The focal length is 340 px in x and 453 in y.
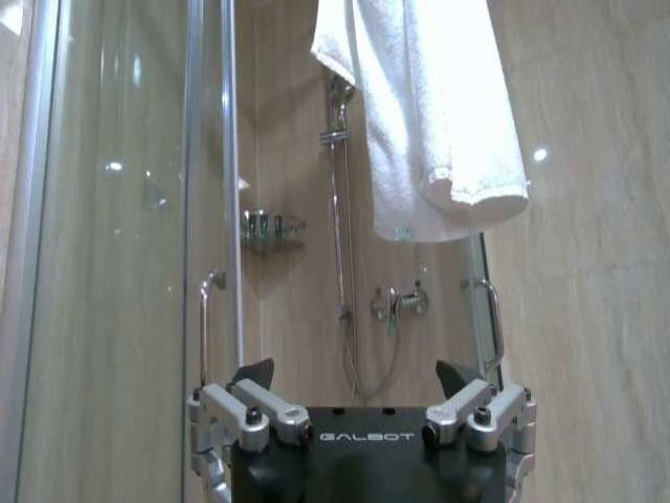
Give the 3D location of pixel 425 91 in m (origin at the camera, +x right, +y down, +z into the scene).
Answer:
(0.116, -0.175, 0.473)

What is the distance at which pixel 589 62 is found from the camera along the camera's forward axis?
1068 millimetres

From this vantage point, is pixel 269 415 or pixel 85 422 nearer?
pixel 269 415

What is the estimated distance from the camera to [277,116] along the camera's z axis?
4.765 ft

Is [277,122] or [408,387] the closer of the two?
[408,387]

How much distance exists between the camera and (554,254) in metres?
1.021

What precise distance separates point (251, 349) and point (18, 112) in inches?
31.91

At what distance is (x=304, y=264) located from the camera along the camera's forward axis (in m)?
1.295

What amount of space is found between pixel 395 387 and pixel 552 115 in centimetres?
82.4

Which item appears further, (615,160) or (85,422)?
(615,160)

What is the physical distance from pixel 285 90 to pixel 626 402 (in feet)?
4.654

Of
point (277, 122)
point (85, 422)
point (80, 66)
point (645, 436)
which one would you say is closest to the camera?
point (85, 422)

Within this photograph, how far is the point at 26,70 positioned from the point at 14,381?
43.4 centimetres

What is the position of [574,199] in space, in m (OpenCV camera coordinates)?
(0.702, -0.136, 1.026)

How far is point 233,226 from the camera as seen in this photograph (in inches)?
19.99

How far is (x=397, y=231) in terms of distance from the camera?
0.541 metres

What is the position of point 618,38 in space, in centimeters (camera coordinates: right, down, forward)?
(85.4, -51.5, 105.2)

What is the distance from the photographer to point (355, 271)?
1.225m

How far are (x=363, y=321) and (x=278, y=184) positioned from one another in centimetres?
55.4

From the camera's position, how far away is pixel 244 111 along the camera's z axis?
1426mm

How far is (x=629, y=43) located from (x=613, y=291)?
58.1cm

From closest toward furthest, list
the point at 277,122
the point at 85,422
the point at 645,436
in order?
the point at 85,422, the point at 645,436, the point at 277,122

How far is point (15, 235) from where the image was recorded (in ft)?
1.940
